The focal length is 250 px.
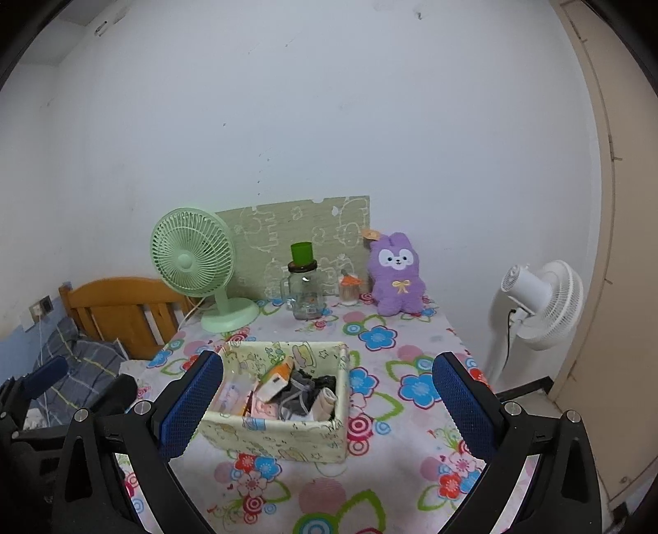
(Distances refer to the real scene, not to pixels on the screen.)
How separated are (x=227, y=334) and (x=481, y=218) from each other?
798 millimetres

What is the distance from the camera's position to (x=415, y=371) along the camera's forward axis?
41.8 cm

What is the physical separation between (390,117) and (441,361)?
682 millimetres

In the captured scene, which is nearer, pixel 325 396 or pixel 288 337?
pixel 325 396

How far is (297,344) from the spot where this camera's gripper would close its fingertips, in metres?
0.256

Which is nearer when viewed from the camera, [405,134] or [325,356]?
[325,356]

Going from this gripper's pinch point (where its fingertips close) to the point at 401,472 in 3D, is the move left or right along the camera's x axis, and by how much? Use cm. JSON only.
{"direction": "right", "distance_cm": 9.3}

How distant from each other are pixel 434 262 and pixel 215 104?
81.0 cm

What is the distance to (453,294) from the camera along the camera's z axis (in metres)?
0.753

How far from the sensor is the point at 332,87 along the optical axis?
1.770ft

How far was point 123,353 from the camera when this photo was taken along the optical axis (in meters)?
0.797

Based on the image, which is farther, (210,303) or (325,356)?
(210,303)

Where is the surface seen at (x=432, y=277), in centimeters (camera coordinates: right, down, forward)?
(32.5, -1.4, 73.3)

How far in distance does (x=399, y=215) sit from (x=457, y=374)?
641 mm

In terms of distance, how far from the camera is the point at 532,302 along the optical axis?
0.554 meters

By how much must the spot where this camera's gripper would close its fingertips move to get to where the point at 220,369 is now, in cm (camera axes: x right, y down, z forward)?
(-5.1, 0.4, -2.4)

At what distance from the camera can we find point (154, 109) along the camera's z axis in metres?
0.534

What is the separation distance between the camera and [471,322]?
2.593ft

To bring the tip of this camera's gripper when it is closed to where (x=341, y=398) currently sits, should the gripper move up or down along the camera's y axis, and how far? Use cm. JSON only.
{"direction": "down", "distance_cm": 9.6}

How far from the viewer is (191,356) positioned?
50.7 centimetres

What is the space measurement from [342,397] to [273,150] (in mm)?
618

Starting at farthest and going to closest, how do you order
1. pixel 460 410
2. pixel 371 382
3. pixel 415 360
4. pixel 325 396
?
1. pixel 415 360
2. pixel 371 382
3. pixel 325 396
4. pixel 460 410

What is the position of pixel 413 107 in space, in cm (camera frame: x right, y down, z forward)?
(23.8, -48.4, 55.1)

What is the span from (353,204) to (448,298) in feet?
1.399

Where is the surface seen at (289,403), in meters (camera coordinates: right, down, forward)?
(-0.052, 0.166, 0.316)

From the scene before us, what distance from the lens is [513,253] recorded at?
27.29 inches

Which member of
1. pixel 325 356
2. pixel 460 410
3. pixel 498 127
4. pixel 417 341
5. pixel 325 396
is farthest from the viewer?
pixel 498 127
